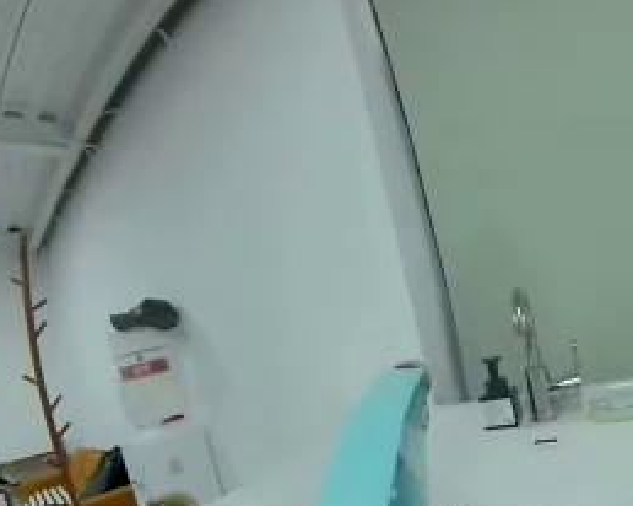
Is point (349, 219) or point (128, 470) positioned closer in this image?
point (349, 219)

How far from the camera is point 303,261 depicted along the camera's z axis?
106.9cm

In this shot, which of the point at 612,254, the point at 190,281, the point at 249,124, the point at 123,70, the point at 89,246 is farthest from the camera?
the point at 89,246

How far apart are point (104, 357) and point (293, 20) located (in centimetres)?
208.9

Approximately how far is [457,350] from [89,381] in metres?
2.630

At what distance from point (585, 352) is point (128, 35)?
2300 millimetres

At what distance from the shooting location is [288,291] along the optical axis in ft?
3.619

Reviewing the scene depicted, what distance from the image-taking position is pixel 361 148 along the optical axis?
3.167 ft

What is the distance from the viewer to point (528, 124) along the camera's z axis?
0.821 metres

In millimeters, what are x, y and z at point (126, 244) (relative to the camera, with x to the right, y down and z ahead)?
(-990, -70, 1935)

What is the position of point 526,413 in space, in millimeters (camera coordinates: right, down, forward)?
(397, 299, 584)

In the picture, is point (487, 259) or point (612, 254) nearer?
point (612, 254)

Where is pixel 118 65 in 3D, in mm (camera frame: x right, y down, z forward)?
(-1064, -1016, 1920)

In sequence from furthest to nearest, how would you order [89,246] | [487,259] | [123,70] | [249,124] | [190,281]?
[89,246], [123,70], [190,281], [249,124], [487,259]

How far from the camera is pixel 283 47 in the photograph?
1223 mm

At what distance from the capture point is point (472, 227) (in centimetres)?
89.4

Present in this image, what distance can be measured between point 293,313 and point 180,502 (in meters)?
0.665

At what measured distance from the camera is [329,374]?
3.205ft

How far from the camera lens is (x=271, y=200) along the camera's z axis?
1.180m

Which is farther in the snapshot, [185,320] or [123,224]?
[123,224]

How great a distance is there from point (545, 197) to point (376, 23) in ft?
2.678

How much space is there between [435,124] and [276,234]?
21.93 inches

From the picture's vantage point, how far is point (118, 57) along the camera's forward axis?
187.5 centimetres
